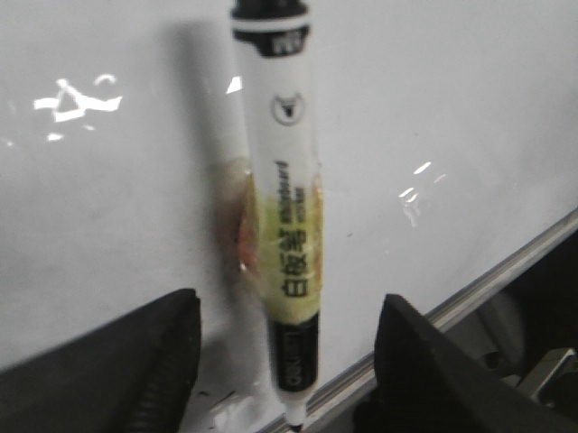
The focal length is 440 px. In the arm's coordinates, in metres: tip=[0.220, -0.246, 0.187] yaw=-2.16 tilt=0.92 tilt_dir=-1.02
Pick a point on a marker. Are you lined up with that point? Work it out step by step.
Marker: pixel (287, 244)
Going straight down, the gripper lands at: (287, 324)
Gap right in the picture ≈ -0.012 m
Gap up in the picture ≈ 0.013 m
Picture right, in the arm's axes = (cos(yaw), sin(yaw)) = (cos(-2.16), sin(-2.16)) = (-0.556, -0.831)
Picture up, in the arm's axes = (-sin(yaw), cos(yaw)) = (0.831, -0.556)
Move = gap right * picture right + gap up * picture up = -0.012 * (-0.556, -0.831) + 0.013 * (0.831, -0.556) = (0.017, 0.003) m
New position = tip + move = (0.220, -0.246) + (0.017, 0.003) = (0.237, -0.243) m
Length of the move = sqrt(0.017^2 + 0.003^2) = 0.017 m
Lined up (within 0.02 m)? 0.017 < 0.02, so yes
